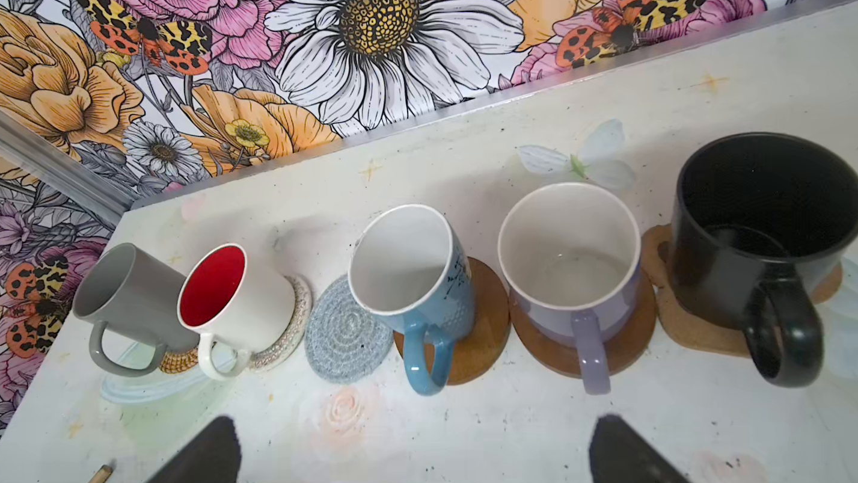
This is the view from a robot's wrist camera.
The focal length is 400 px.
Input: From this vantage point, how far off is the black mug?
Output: 27.2 centimetres.
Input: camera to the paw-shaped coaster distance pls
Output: 29.0 centimetres.
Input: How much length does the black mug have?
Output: 12.0 centimetres.
